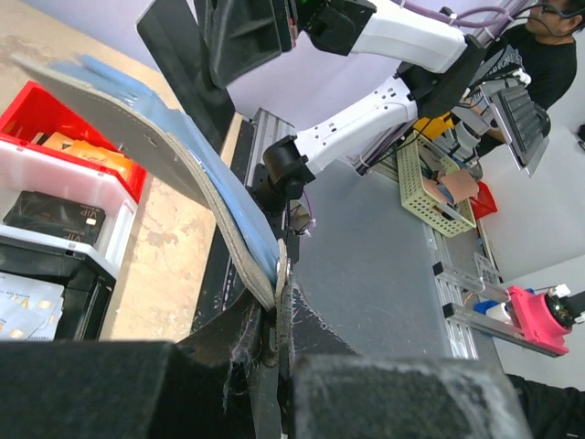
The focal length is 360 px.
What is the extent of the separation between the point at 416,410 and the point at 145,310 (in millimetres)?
500

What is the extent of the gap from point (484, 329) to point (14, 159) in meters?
0.947

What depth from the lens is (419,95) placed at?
51.2 cm

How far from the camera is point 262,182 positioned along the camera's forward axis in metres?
0.662

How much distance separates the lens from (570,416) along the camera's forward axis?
35.07 inches

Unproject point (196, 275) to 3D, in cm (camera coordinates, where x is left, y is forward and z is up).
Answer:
(15.3, 53.9, -8.1)

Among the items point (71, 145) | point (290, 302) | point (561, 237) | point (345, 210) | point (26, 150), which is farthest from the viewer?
point (561, 237)

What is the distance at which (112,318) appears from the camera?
44.4 centimetres

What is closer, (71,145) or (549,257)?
(71,145)

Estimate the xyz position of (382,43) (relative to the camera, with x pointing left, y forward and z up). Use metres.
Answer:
(-0.099, 0.408, 0.207)

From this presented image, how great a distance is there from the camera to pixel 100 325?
0.401 metres

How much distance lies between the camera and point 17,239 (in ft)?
1.201

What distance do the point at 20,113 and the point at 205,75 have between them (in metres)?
0.397

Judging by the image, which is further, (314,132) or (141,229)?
(314,132)

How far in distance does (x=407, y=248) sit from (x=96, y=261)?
68.5 centimetres

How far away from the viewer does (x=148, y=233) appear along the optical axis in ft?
1.757

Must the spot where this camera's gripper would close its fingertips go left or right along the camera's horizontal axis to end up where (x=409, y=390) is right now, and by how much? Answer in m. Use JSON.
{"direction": "right", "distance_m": 0.018}

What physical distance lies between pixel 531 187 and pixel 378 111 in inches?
111.23

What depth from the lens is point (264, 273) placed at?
0.109 metres

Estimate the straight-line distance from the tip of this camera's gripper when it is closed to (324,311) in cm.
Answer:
49.7

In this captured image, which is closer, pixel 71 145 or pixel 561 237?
pixel 71 145

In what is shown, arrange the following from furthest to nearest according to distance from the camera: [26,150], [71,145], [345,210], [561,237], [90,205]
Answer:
[561,237], [345,210], [71,145], [90,205], [26,150]

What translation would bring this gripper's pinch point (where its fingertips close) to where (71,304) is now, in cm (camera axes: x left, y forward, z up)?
(25.9, 26.9, -7.2)

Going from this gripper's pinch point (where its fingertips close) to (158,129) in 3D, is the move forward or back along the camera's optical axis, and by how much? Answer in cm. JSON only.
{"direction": "back", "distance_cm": 3.9}

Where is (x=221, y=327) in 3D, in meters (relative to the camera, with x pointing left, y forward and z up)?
(0.019, 0.087, -0.026)

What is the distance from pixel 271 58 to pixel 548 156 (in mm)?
3139

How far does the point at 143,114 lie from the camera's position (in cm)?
11.1
